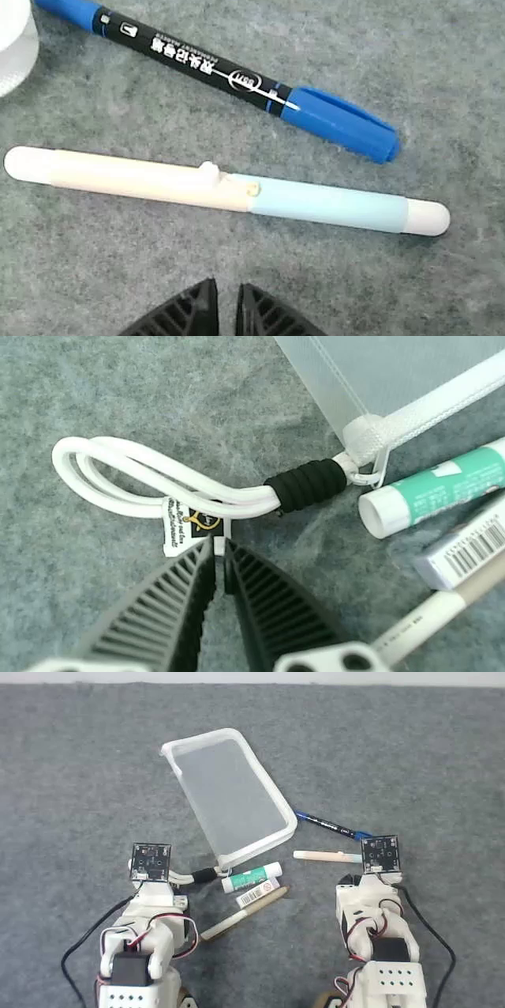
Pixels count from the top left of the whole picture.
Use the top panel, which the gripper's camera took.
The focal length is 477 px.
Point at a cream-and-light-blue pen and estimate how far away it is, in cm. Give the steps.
Location: (224, 188)
Edges: (5, 157), (449, 217)
Size in pixels = √((449 − 5)² + (217 − 157)²) = 448 px
Actual size ≈ 14.4 cm
Distance = focal length × actual size / size in pixels = 477 × 14.4 / 448 = 15.3 cm
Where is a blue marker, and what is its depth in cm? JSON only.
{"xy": [213, 67], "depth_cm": 16.8}
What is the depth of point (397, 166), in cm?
16.6
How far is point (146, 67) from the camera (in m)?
0.175
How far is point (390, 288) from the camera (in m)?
0.154
